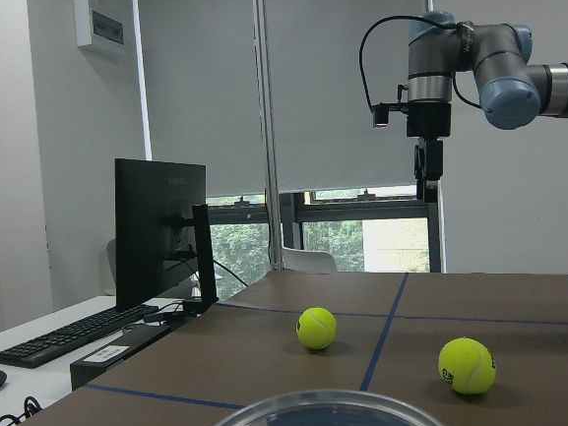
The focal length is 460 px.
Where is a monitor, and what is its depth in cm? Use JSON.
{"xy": [162, 228], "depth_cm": 110.1}
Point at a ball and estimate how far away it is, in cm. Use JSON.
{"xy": [467, 368], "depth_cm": 56.1}
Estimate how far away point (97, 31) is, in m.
2.408
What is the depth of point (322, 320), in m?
0.745
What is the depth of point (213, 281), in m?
1.174
